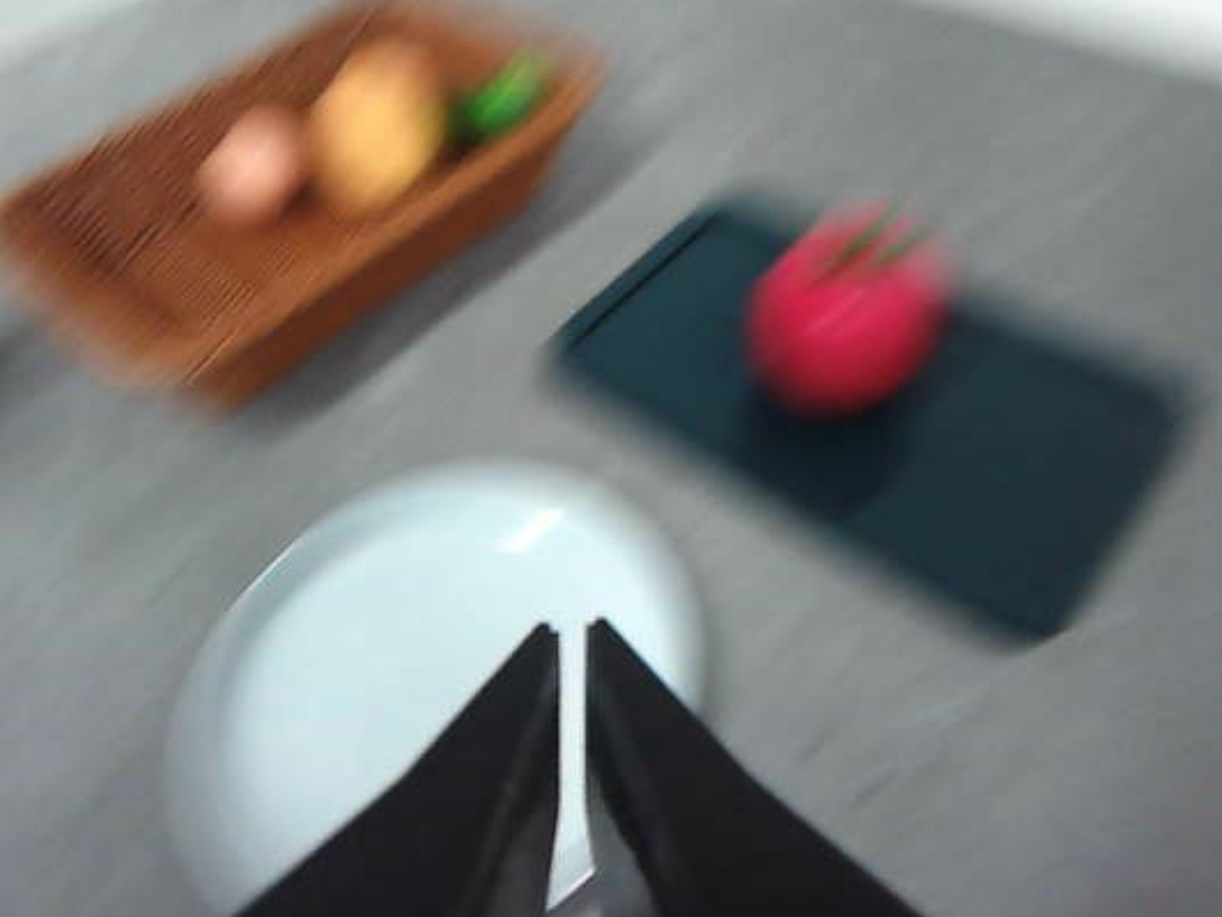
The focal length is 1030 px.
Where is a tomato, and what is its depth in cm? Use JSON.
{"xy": [841, 313], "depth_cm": 43.5}
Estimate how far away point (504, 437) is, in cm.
49.2
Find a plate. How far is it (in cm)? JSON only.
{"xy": [366, 660], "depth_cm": 41.2}
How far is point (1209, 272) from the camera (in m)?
0.53
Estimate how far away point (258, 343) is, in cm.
48.9
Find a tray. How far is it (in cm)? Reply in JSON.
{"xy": [1009, 458], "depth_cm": 45.6}
